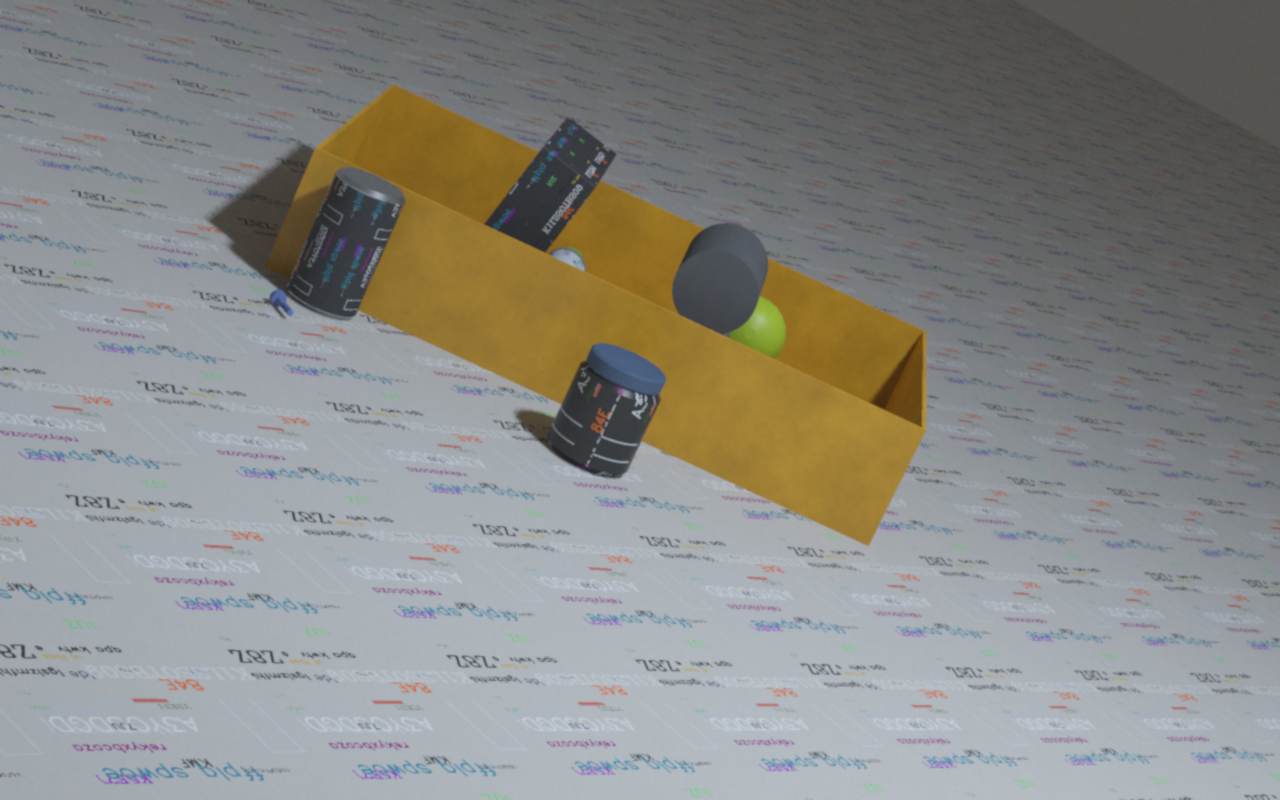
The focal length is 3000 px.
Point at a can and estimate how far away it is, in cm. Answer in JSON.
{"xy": [346, 243], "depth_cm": 262.1}
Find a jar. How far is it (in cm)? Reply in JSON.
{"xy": [607, 410], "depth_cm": 253.7}
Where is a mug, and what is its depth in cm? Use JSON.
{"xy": [721, 278], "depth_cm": 270.7}
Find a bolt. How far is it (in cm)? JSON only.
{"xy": [280, 301], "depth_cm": 259.8}
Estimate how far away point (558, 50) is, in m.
4.35
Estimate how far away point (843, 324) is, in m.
3.07
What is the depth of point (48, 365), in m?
2.23
